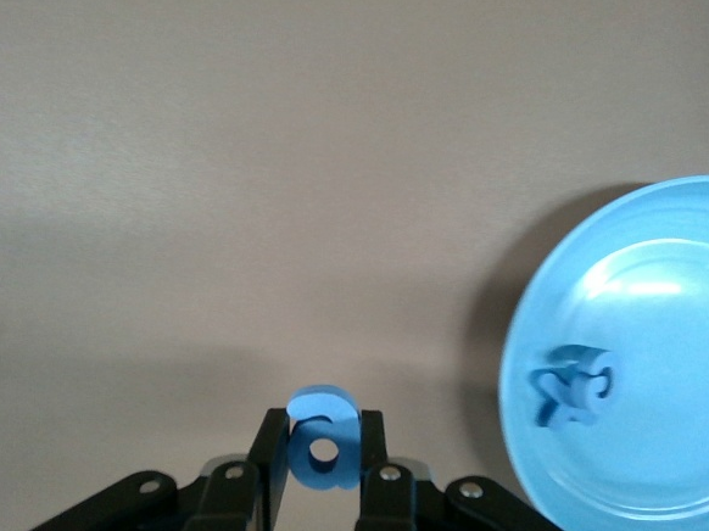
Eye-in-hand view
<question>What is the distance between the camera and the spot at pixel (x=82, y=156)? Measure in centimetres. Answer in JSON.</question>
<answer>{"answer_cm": 22.3}</answer>
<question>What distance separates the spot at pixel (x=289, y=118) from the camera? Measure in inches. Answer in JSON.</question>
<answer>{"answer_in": 9.1}</answer>
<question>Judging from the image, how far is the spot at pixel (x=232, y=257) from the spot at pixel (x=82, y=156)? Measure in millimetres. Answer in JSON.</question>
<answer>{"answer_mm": 85}</answer>
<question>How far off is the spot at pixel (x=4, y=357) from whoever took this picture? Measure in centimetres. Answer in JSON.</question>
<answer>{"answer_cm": 22.6}</answer>
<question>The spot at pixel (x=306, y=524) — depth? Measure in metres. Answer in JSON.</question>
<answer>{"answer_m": 0.243}</answer>
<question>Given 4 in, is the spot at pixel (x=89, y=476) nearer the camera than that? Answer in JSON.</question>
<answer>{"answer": false}</answer>
